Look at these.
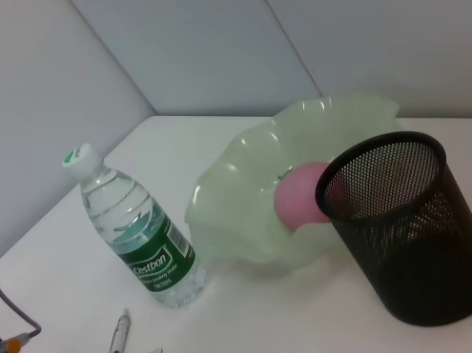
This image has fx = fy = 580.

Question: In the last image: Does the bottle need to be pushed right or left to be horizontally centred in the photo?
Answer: right

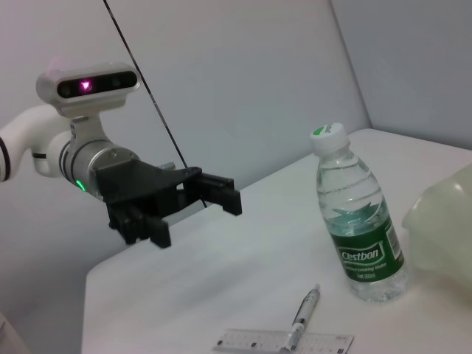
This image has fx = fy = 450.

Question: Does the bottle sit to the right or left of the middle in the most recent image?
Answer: right

